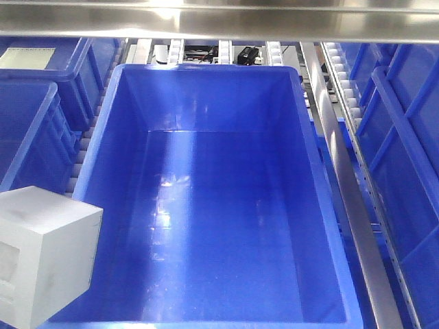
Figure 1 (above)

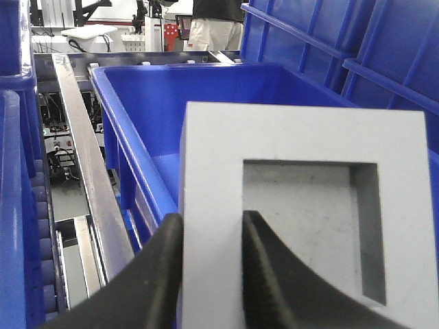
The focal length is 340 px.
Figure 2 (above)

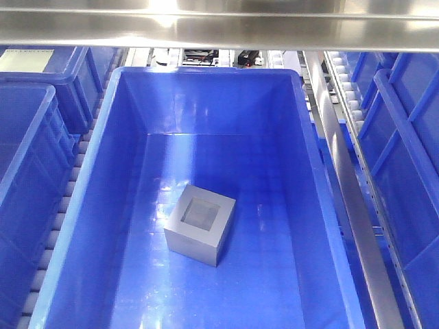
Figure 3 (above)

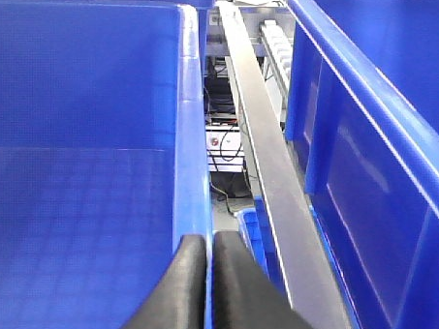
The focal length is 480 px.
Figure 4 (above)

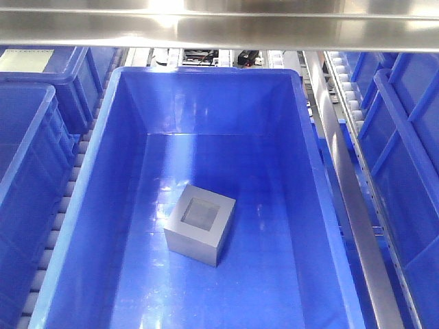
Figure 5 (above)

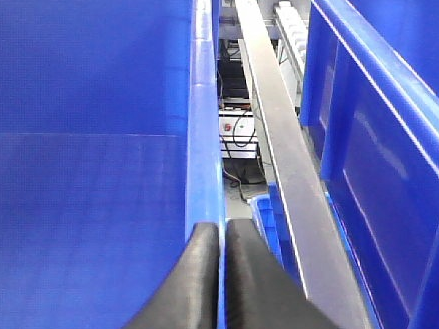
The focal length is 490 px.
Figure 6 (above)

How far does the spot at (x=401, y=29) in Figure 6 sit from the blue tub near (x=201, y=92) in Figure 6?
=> ~0.317 meters
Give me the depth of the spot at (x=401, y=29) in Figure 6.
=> ~0.495 meters
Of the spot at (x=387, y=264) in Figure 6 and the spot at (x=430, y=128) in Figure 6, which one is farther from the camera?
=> the spot at (x=387, y=264) in Figure 6
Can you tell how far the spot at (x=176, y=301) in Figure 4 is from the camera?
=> ~0.087 meters
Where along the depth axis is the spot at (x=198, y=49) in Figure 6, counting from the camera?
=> ~0.314 meters
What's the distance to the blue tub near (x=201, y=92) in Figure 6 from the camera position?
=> ~0.266 meters
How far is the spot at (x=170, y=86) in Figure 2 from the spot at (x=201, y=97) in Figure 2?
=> ~0.063 meters
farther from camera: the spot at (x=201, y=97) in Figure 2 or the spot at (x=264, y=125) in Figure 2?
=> the spot at (x=201, y=97) in Figure 2
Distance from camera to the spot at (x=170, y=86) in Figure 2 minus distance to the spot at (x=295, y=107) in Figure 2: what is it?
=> ~0.432 meters
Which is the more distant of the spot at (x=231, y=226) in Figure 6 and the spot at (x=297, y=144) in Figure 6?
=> the spot at (x=297, y=144) in Figure 6
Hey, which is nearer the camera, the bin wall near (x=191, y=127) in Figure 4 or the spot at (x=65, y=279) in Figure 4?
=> the bin wall near (x=191, y=127) in Figure 4
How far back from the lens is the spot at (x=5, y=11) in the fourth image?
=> ~0.420 meters
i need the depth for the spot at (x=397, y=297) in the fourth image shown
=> ~0.283 meters
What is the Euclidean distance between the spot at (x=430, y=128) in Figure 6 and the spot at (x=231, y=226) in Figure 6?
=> ~0.140 meters
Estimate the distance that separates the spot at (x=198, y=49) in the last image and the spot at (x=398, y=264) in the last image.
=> ~0.184 meters
